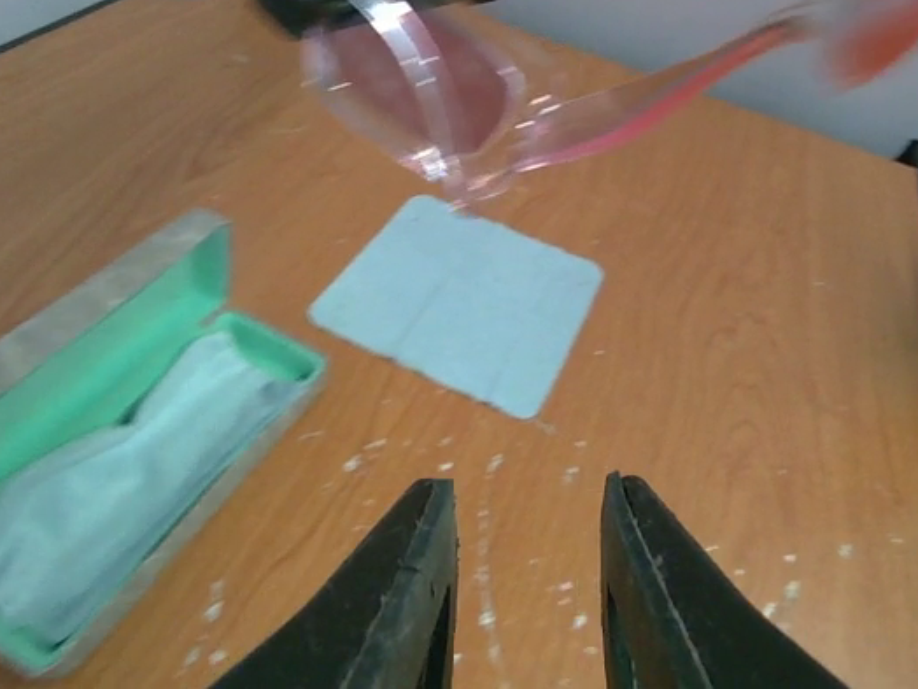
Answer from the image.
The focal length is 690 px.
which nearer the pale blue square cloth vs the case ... case
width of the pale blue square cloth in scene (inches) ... 5.4
